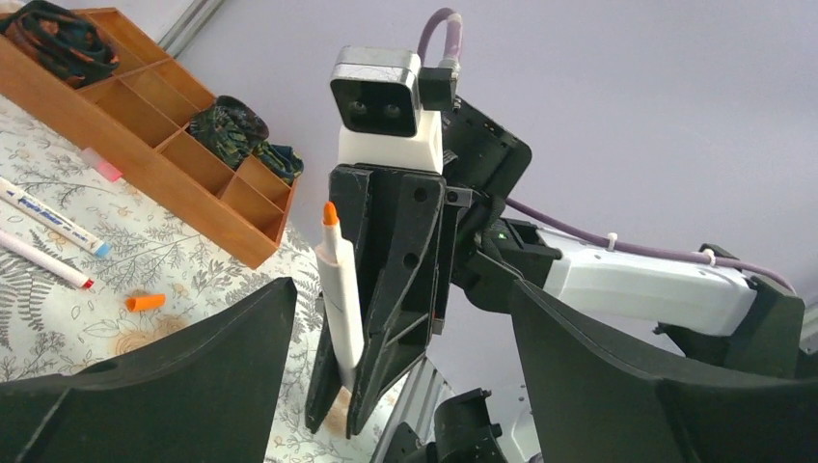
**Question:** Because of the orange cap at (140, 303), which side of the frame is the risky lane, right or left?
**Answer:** Left.

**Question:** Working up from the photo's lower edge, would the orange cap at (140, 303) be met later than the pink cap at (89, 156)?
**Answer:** No.

